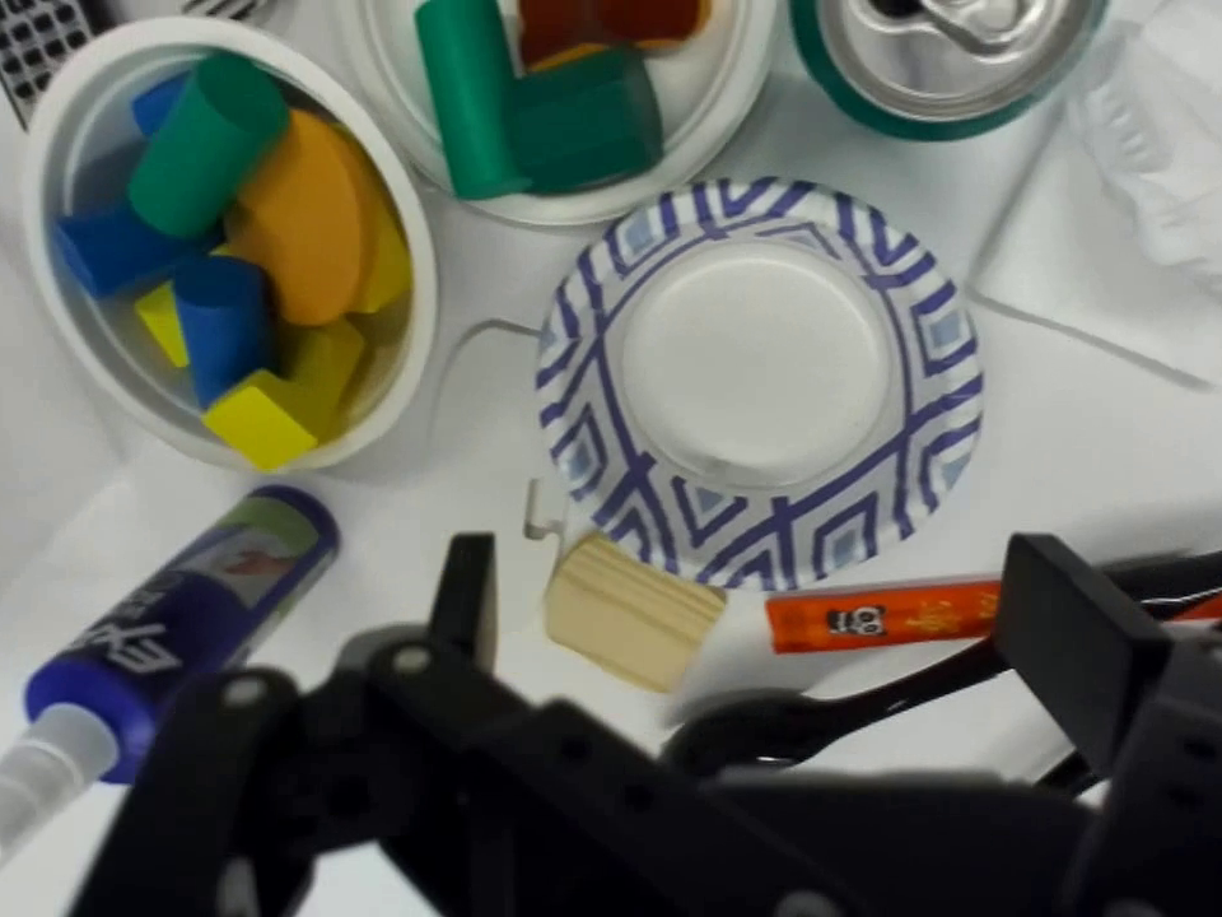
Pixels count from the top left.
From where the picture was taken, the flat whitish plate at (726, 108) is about 30.2 centimetres away.
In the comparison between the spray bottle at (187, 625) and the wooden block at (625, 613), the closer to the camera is the spray bottle.
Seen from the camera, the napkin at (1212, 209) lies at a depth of 29.5 centimetres.
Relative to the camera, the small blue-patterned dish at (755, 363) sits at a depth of 34.5 centimetres.
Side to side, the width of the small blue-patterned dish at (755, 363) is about 14.3 centimetres.
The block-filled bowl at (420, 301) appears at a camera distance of 30.7 centimetres.
